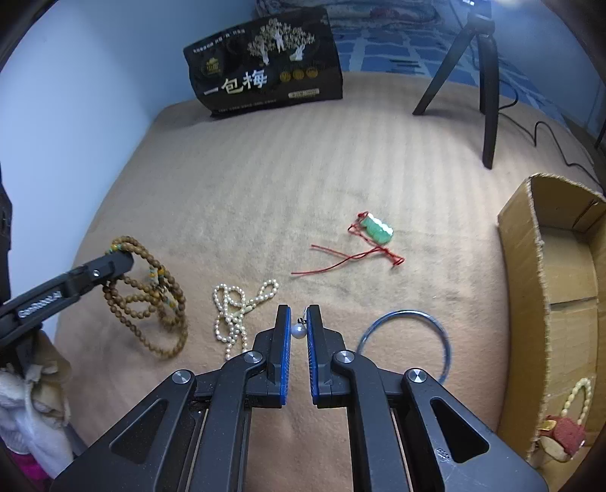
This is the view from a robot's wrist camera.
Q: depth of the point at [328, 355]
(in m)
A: About 0.080 m
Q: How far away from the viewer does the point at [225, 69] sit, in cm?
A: About 26.3 cm
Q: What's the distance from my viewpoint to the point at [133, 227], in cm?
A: About 27.9 cm
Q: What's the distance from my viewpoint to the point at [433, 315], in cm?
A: About 14.3 cm
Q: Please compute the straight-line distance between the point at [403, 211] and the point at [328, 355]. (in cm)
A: About 15.1 cm
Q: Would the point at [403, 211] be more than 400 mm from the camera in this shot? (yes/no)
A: No
